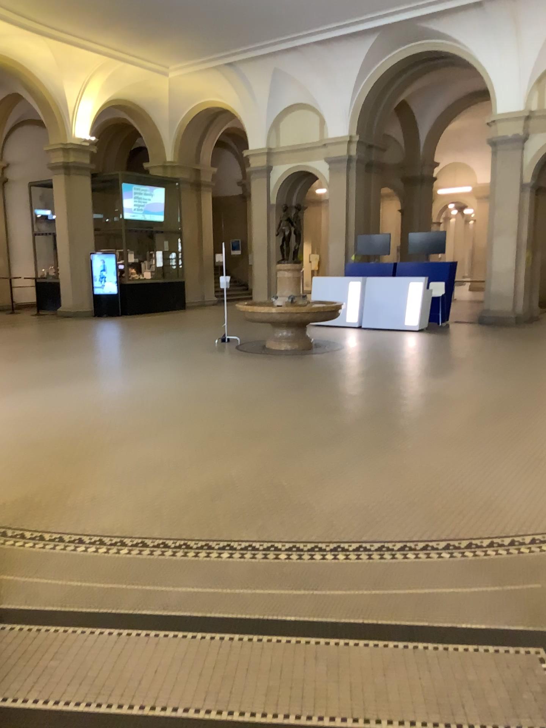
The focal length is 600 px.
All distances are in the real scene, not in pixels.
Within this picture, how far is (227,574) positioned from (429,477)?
1855 millimetres

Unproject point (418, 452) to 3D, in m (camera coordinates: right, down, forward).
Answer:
(1.18, 0.77, 4.82)

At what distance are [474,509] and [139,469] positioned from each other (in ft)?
7.89

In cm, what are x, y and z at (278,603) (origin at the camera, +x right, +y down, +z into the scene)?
(3, 114, 276)

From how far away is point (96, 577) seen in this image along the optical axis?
9.86ft

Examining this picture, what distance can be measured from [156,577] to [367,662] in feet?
3.83

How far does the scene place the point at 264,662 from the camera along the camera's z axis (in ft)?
7.70

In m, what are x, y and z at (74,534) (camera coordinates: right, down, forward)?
(-1.14, 1.03, 3.46)

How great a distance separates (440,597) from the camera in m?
2.81

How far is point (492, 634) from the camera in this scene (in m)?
2.53

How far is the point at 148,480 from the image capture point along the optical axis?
4.30m

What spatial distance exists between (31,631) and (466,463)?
10.5ft

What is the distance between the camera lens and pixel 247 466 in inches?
180

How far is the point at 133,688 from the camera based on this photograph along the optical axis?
222 centimetres

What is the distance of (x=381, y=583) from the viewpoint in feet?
9.63

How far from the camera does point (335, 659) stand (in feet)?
7.73

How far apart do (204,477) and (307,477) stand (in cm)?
74
